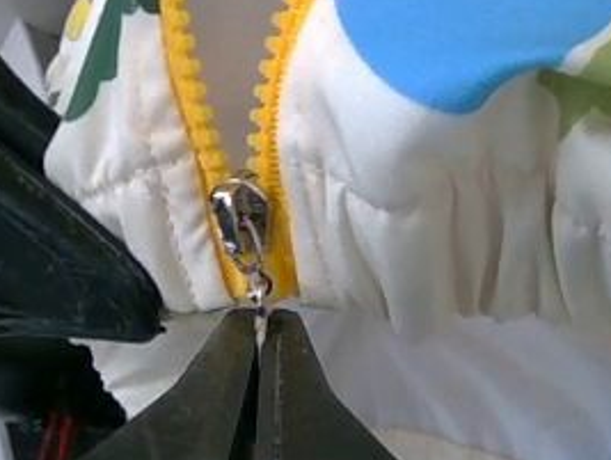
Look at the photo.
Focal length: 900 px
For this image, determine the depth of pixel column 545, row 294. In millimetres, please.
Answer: about 123 millimeters
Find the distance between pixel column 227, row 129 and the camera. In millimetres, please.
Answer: about 138 millimeters
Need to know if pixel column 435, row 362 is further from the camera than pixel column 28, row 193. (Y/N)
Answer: Y
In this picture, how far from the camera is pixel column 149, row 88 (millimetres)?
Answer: about 139 millimeters
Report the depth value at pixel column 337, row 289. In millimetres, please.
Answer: about 133 millimeters
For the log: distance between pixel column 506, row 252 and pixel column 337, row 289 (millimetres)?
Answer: about 26 millimeters
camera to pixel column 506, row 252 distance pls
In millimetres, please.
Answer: about 120 millimeters
